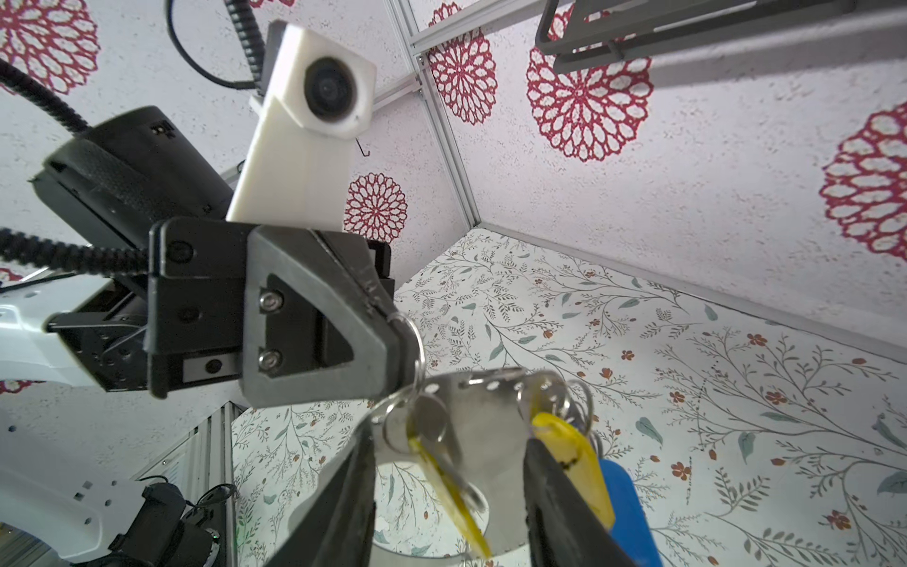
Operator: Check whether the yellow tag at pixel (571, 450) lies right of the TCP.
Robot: yes
